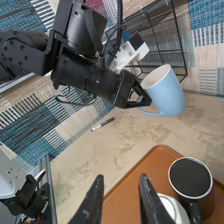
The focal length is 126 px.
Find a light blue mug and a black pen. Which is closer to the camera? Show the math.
Light blue mug: pixel (165, 91), depth ≈ 27.2 cm
Black pen: pixel (102, 124), depth ≈ 71.1 cm
Compare the depths: 27.2 < 71.1
Answer: light blue mug
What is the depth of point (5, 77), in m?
0.210
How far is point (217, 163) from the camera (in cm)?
33.7
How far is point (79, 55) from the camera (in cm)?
22.6
